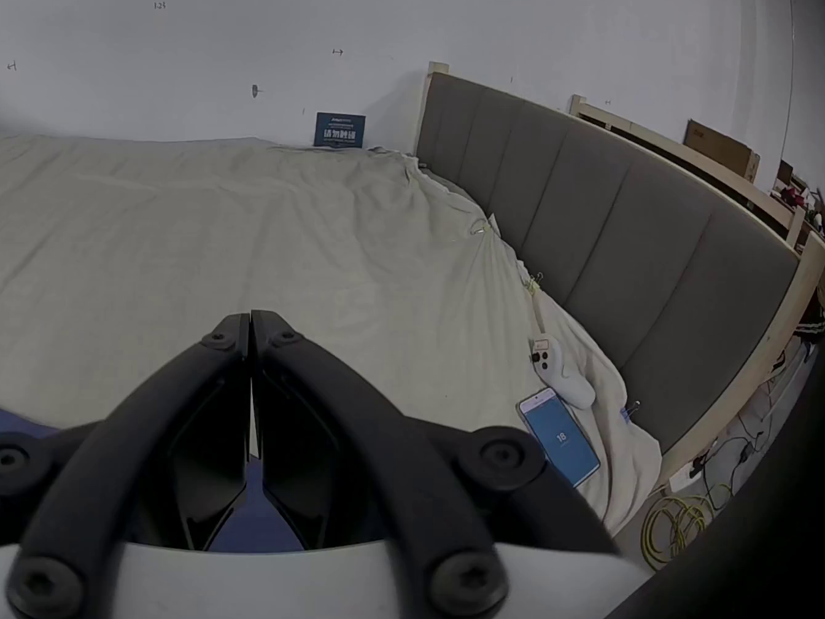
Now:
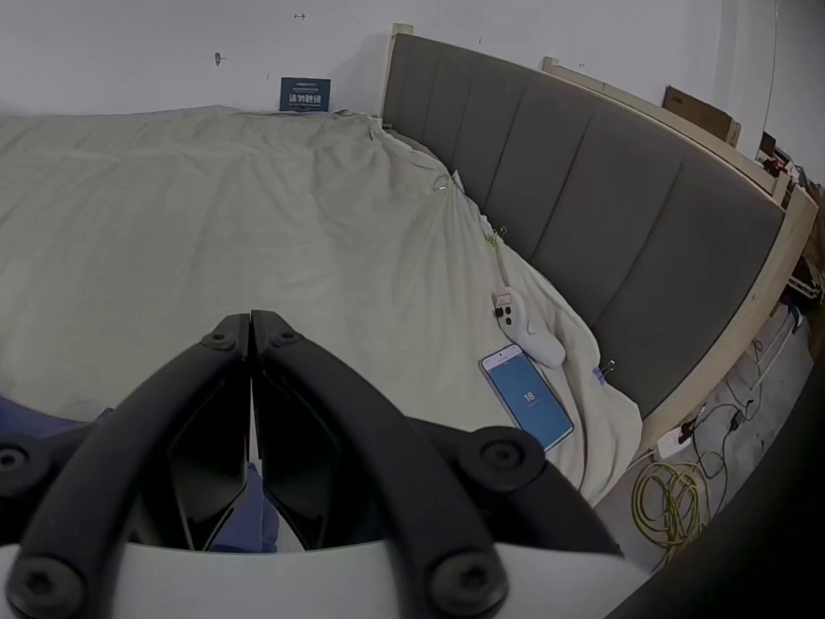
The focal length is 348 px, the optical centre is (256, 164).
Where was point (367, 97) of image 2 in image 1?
[402, 135]
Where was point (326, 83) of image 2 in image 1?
[361, 119]
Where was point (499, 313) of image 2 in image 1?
[536, 358]
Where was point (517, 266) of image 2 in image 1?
[552, 311]
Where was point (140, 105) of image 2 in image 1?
[174, 133]
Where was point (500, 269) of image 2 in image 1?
[536, 314]
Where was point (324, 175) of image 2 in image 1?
[365, 216]
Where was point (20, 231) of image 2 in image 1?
[57, 260]
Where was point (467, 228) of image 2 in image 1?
[505, 274]
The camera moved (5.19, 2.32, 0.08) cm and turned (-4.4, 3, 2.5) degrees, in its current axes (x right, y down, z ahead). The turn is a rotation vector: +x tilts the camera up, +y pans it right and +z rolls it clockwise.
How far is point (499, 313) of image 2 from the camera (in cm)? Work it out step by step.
Match in image 1: (536, 358)
Lens distortion: too large to triangulate
Depth ≈ 36.7 cm
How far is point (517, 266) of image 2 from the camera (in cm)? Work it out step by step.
Match in image 1: (552, 311)
Lens distortion: too large to triangulate
Depth ≈ 42.6 cm
